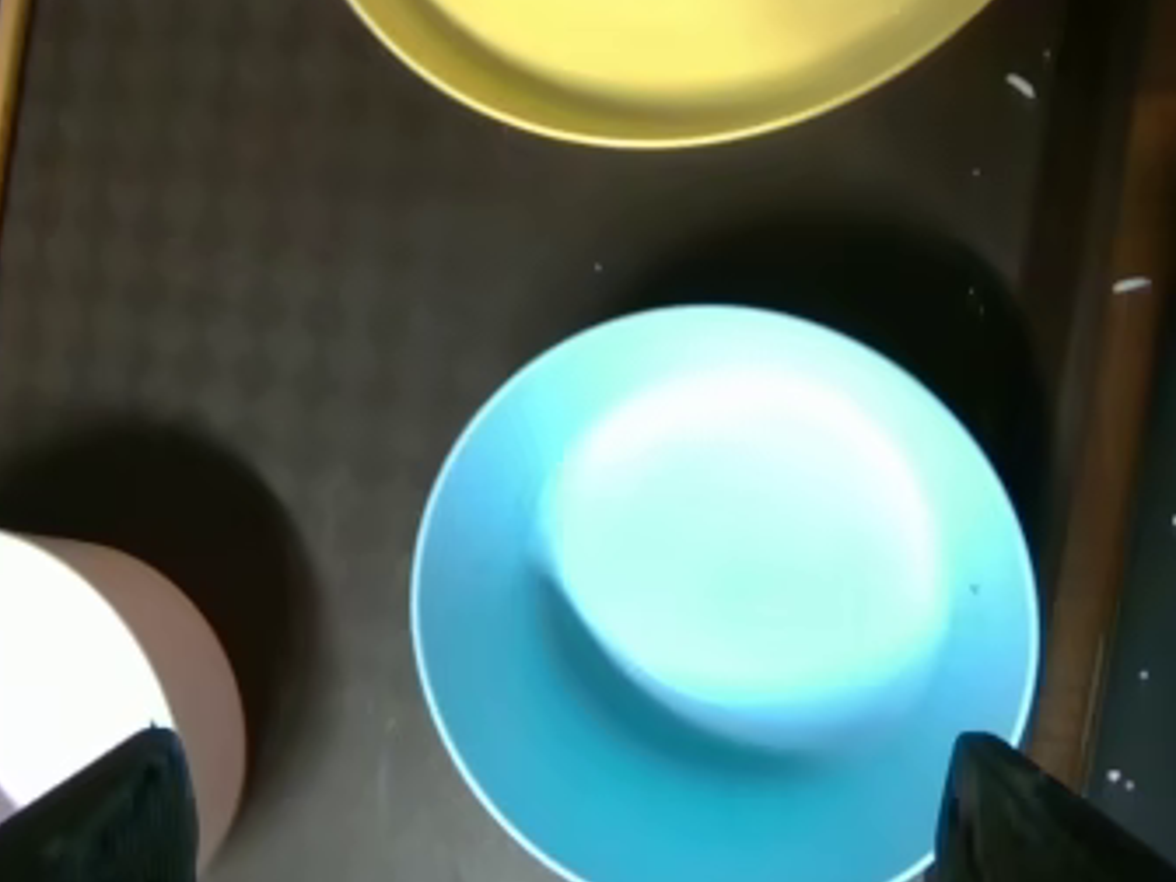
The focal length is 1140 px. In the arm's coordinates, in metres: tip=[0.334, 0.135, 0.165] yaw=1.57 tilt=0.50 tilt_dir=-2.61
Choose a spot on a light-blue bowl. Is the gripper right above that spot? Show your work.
Light-blue bowl: at (722, 596)
Spot straight below the gripper: (758, 569)
Error right in the image ≈ -0.009 m
Error up in the image ≈ -0.007 m
Image right, in the arm's axes = (cos(yaw), sin(yaw)) = (cos(1.57), sin(1.57)) = (0.001, 1.000)
Image up, in the arm's axes = (-sin(yaw), cos(yaw)) = (-1.000, 0.001)
Move = error right · image right + error up · image up = -0.009 · (0.001, 1.000) + (-0.007) · (-1.000, 0.001) = (0.007, -0.009) m
Goal = tip + move = (0.334, 0.135) + (0.007, -0.009) = (0.341, 0.126) m
Length of the move = √(0.007² + (-0.009)²) = 0.011 m
Lined up (within 0.02 m)? 0.011 < 0.02, so yes
